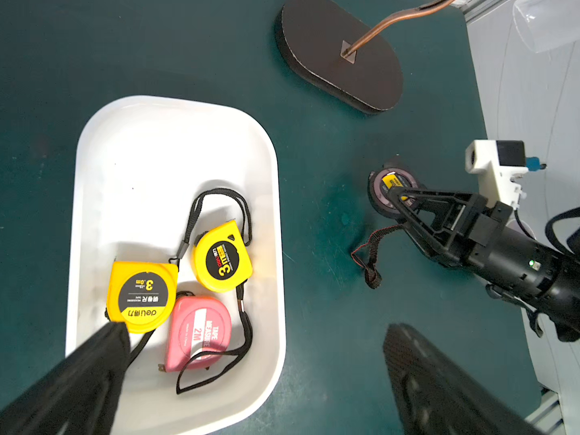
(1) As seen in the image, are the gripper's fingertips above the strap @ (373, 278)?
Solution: No.
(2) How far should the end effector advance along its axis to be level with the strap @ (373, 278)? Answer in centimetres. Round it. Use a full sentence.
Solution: In the pointing direction, the distance still to close between the jaws and the strap @ (373, 278) is 20 centimetres.
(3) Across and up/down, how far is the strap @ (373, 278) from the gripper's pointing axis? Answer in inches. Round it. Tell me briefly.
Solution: It's 6 inches right and 7 inches down.
